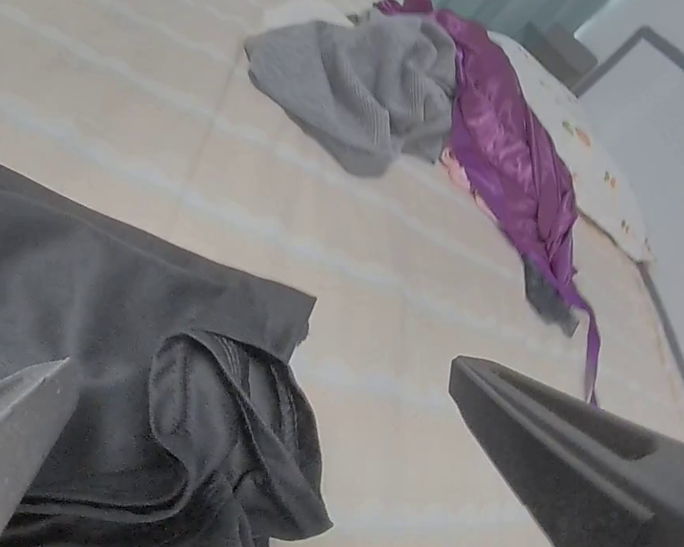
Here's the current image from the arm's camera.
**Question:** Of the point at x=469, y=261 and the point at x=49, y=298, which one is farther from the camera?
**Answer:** The point at x=469, y=261

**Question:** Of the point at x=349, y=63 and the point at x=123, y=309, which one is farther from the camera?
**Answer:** The point at x=349, y=63

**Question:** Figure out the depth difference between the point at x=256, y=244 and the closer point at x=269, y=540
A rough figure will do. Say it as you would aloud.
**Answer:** Sixty-six millimetres

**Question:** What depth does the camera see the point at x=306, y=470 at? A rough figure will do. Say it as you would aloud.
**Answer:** One hundred eighty-four millimetres

